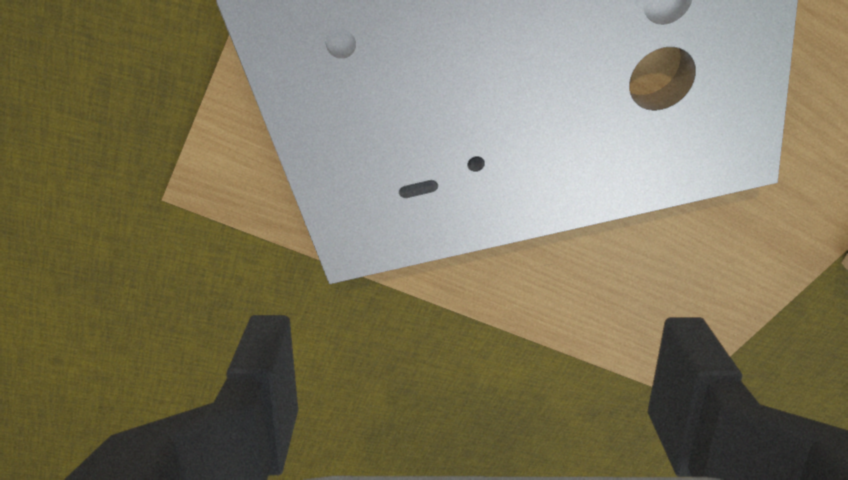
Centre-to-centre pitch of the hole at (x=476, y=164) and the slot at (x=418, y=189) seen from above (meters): 0.026 metres
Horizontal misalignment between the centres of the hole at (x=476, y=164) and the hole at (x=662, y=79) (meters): 0.080 metres
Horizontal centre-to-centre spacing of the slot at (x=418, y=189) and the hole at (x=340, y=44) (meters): 0.069 metres
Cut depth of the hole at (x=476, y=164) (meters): 0.012 metres
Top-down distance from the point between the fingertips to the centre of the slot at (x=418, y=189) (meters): 0.059 metres
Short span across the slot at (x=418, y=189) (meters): 0.006 metres
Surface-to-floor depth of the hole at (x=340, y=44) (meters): 0.003 metres
